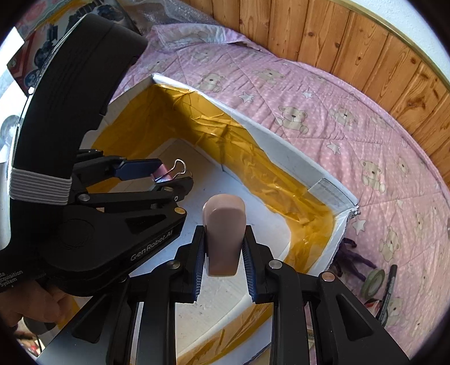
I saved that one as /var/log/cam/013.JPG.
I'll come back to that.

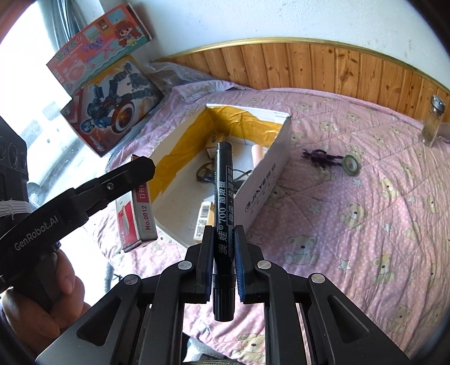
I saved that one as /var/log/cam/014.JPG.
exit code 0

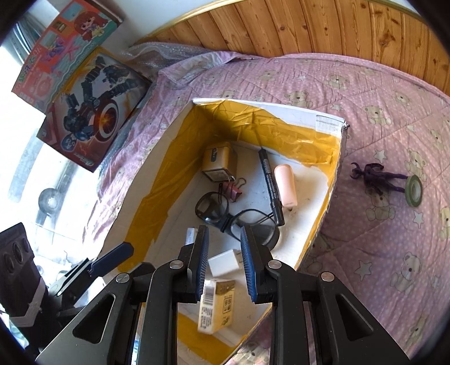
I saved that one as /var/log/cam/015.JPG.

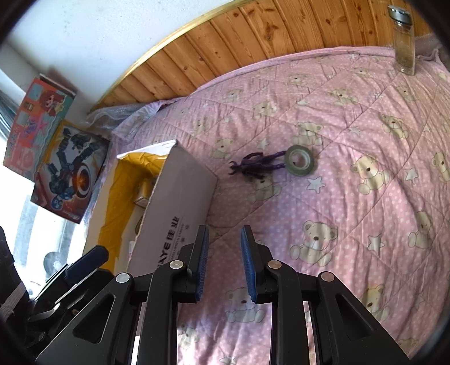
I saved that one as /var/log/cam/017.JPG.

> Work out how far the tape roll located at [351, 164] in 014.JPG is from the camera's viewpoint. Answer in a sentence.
The distance from the camera to the tape roll located at [351, 164] in 014.JPG comes out to 329 millimeters.
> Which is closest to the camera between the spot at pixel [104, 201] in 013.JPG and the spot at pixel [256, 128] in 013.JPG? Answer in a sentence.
Weighing the spot at pixel [104, 201] in 013.JPG against the spot at pixel [256, 128] in 013.JPG for camera distance, the nearer is the spot at pixel [104, 201] in 013.JPG.
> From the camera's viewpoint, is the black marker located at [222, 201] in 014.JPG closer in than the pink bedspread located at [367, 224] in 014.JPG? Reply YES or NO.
YES
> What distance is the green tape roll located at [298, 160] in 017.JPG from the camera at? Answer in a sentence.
The picture puts the green tape roll located at [298, 160] in 017.JPG at a depth of 253 millimeters.
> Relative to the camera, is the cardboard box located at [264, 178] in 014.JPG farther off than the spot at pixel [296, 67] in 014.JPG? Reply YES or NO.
NO
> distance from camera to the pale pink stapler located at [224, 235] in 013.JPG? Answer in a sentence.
The picture puts the pale pink stapler located at [224, 235] in 013.JPG at a depth of 102 millimeters.
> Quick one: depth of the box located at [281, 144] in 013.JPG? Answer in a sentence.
The depth of the box located at [281, 144] in 013.JPG is 114 millimeters.
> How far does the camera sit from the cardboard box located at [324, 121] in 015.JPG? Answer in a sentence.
The depth at the cardboard box located at [324, 121] in 015.JPG is 156 millimeters.
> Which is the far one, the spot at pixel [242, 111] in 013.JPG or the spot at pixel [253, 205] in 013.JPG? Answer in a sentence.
Of the spot at pixel [242, 111] in 013.JPG and the spot at pixel [253, 205] in 013.JPG, the one sitting further away is the spot at pixel [242, 111] in 013.JPG.
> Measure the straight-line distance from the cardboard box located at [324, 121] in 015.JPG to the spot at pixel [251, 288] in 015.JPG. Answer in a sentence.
Between the cardboard box located at [324, 121] in 015.JPG and the spot at pixel [251, 288] in 015.JPG, the distance is 169 millimeters.
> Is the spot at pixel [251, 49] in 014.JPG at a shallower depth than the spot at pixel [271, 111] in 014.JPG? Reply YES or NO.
NO
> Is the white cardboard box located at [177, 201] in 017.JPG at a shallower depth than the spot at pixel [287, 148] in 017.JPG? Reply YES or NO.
YES
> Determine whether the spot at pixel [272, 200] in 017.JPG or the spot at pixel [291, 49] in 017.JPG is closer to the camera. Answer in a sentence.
The spot at pixel [272, 200] in 017.JPG and the spot at pixel [291, 49] in 017.JPG differ in depth, and the closer of them is the spot at pixel [272, 200] in 017.JPG.
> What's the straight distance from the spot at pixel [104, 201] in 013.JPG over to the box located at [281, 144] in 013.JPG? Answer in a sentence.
The actual distance between the spot at pixel [104, 201] in 013.JPG and the box located at [281, 144] in 013.JPG is close to 115 millimeters.
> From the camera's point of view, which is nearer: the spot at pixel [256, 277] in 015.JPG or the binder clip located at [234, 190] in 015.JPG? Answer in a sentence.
In the depth comparison of the spot at pixel [256, 277] in 015.JPG and the binder clip located at [234, 190] in 015.JPG, the closer one is the spot at pixel [256, 277] in 015.JPG.
